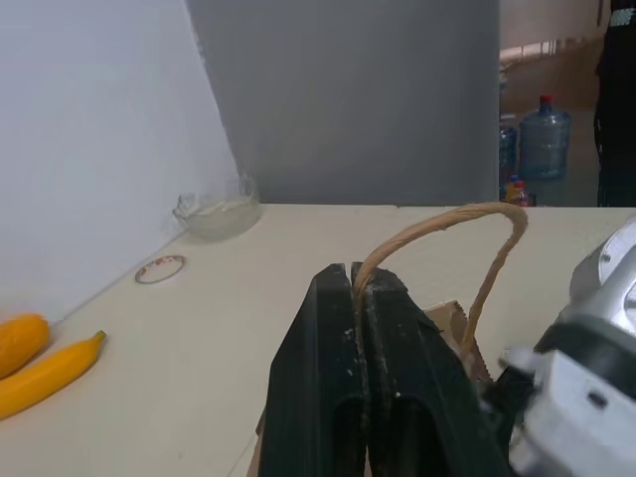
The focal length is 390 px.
Operator: Would pixel <102, 369> be more than 20 cm from the camera in this shot? Yes or no?
Robot: yes
Operator: Which is further into the scene, pixel <94, 303> or pixel <369, 266>?
Robot: pixel <94, 303>
Operator: Is the distance from the camera to pixel <403, 334> greater than the distance to pixel <258, 233>? Yes or no?
Robot: no
Operator: Could you check if pixel <531, 395> is closer to the camera than 20 cm? Yes or no?
Robot: yes
Operator: What is the distance between the camera and pixel <409, 216>? No need to be exact.
Robot: 63 cm
